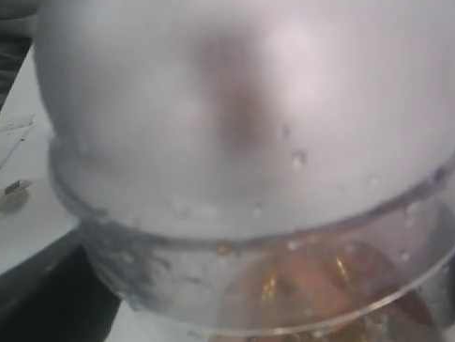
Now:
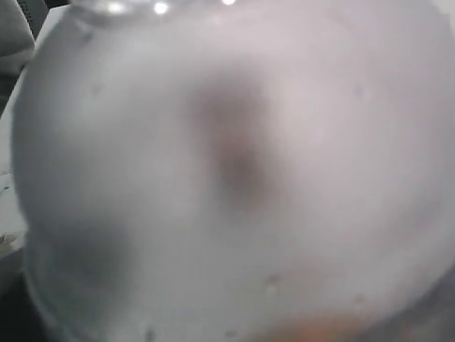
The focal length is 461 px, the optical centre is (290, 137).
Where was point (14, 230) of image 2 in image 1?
[29, 177]
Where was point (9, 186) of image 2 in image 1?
[26, 136]
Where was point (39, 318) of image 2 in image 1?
on the gripper
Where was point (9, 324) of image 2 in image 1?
on the gripper
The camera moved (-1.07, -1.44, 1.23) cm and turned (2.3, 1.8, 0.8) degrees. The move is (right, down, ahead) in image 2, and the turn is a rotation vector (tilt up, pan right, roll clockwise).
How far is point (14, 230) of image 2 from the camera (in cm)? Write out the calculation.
Same point in image 1: (29, 177)
Lens distortion: small
Corrected for the turn = (29, 177) rotated by (-2.3, -1.8, -0.8) degrees = (9, 200)
Disparity in y = 200 - 230 = -30 px
Pixels from centre = 200 - 137 = 63 px
Depth = (focal length * move down - pixels from centre * move ahead) / disparity = (461 * (-1.44) - 63 * 1.23) / (-30) = (-663.84 - 77.49) / (-30) = -741.33 / (-30) = 24.7 cm
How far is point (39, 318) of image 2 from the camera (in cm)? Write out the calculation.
Same point in image 1: it moves with the camera, so can't triangulate
Estimated depth ≈ 7.4 cm
